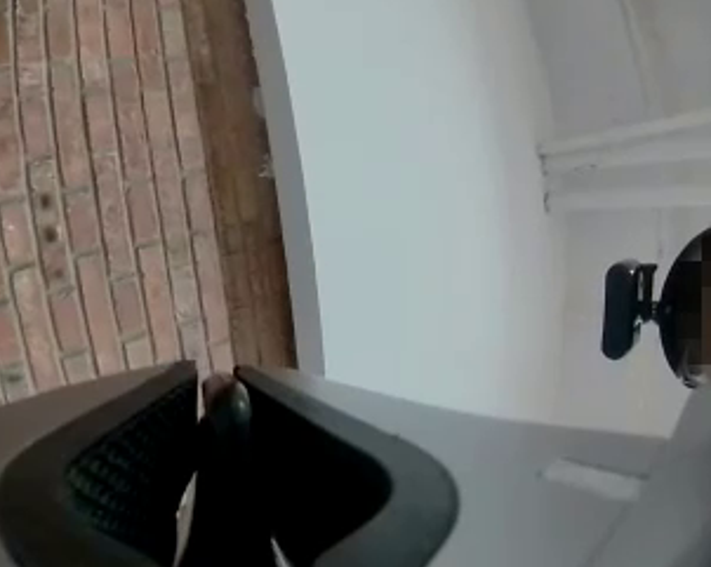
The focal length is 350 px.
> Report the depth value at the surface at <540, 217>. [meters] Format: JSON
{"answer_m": 1.589}
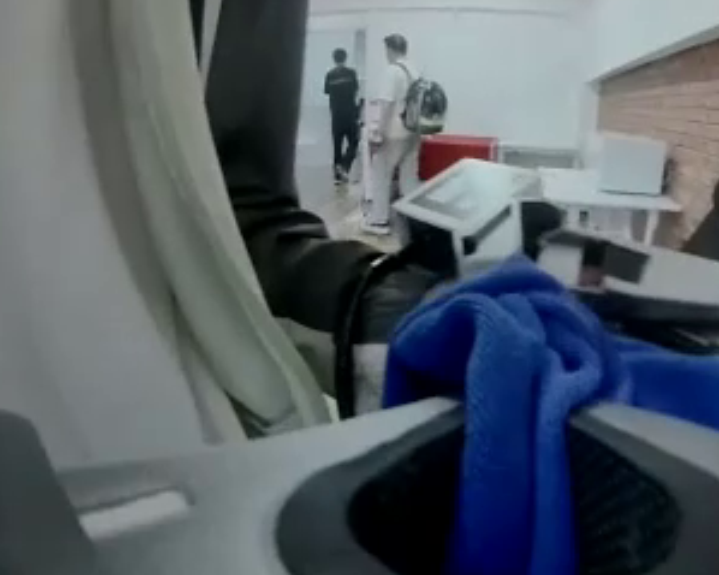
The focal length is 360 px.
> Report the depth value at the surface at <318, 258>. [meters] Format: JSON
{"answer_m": 0.237}
